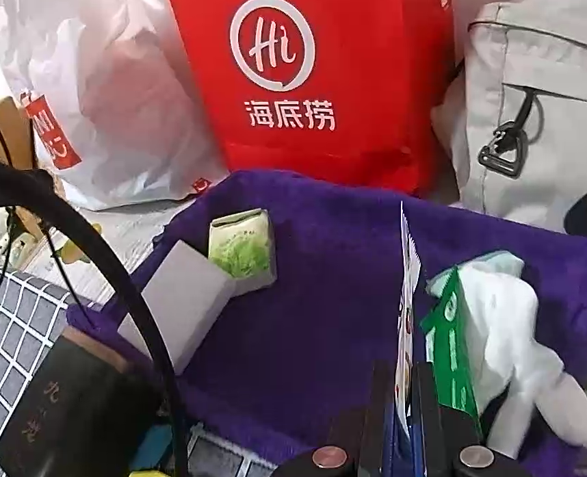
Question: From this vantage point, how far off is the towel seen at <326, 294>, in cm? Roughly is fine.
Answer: 31 centimetres

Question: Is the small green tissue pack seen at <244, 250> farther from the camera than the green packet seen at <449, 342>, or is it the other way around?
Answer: the small green tissue pack

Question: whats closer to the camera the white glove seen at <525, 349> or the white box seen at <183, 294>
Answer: the white glove

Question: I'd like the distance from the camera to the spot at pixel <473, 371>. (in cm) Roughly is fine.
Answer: 20 centimetres

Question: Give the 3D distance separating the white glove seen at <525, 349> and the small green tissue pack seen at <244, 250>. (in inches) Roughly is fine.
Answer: 9 inches

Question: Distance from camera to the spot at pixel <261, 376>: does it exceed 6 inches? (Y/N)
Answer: Y

